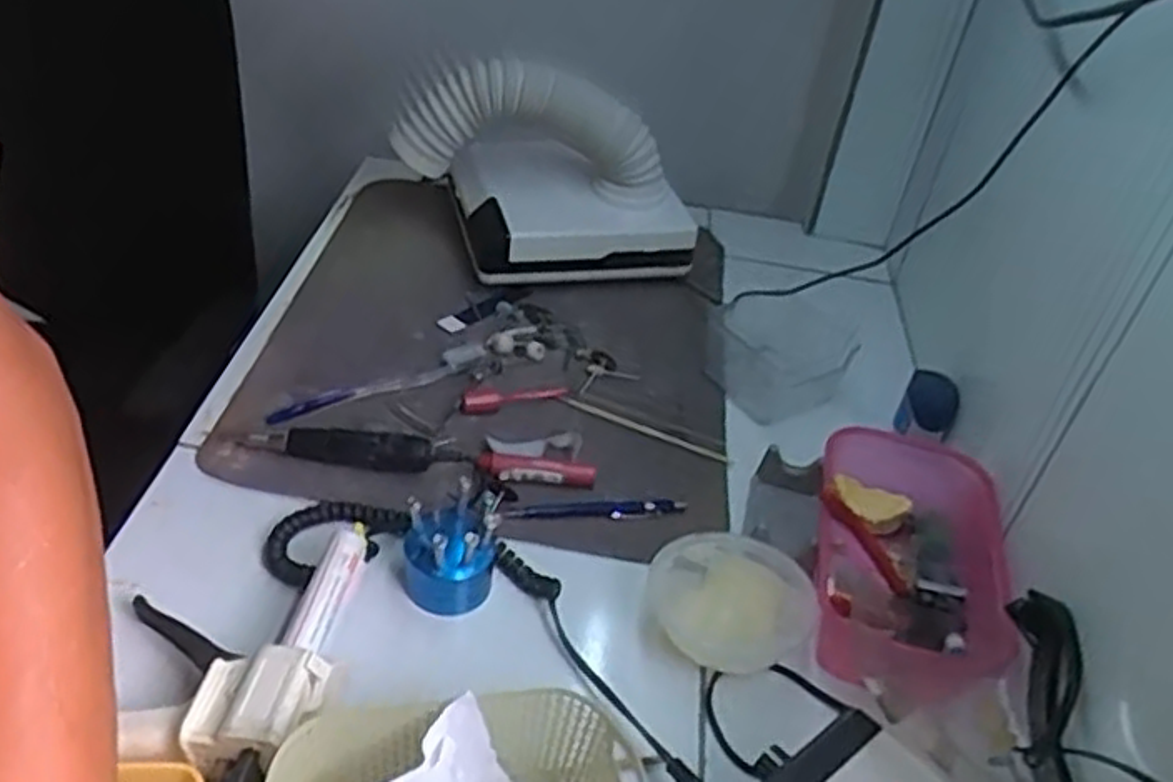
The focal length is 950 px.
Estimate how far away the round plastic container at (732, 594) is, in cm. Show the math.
Edges: (648, 604), (817, 604)
Actual size ≈ 10.9 cm
Apparent size = 817 - 648 = 169 px
Depth = focal length × actual size / apparent size = 950 × 10.9 / 169 = 61.3 cm
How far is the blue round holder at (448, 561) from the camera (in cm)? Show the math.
Edges: (448, 507), (448, 617)
Actual size ≈ 7.1 cm
Apparent size = 617 - 507 = 110 px
Depth = focal length × actual size / apparent size = 950 × 7.1 / 110 = 61.3 cm
